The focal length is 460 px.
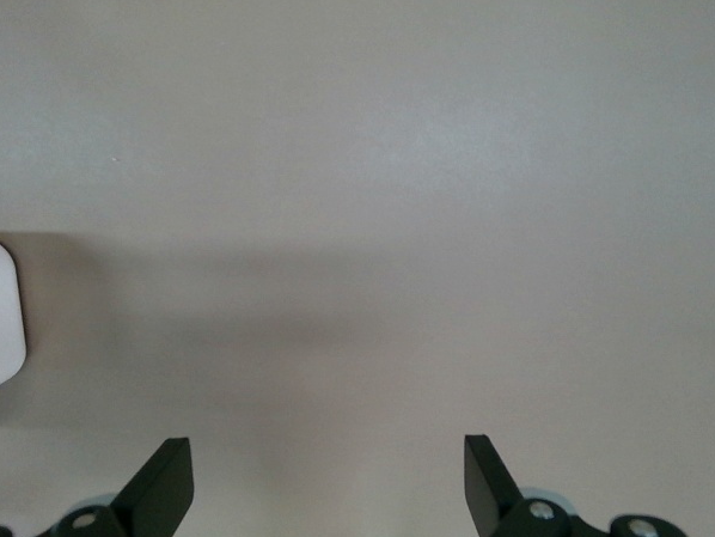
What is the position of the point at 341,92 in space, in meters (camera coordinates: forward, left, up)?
(0.550, 0.019, 0.208)

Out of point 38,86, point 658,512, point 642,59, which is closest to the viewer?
point 642,59

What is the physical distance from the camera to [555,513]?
0.340 feet

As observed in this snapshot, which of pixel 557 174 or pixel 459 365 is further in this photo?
pixel 459 365

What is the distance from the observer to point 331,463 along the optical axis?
0.631 meters

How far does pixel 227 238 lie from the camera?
1.922 feet

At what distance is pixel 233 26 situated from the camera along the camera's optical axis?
54.3cm

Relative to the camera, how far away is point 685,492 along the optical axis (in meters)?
0.613

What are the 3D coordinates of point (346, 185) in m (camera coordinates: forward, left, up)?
(0.568, 0.014, 0.100)

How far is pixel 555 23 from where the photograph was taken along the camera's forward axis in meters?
0.526

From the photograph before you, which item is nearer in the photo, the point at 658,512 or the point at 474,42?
the point at 474,42

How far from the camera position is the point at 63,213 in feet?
1.936

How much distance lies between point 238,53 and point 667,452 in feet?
2.456

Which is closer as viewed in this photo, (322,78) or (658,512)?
(322,78)

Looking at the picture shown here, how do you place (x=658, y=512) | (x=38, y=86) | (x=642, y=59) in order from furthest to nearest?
1. (x=658, y=512)
2. (x=38, y=86)
3. (x=642, y=59)

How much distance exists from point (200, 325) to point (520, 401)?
0.433m

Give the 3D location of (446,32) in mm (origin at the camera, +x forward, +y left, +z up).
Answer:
(533, -102, 271)

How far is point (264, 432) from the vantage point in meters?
0.628

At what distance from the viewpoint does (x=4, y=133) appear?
57.6cm

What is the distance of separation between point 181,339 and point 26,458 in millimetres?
302

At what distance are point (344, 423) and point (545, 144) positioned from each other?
0.437 m

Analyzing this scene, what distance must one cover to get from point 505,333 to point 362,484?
28.7cm

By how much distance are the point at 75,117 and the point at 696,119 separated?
0.743m
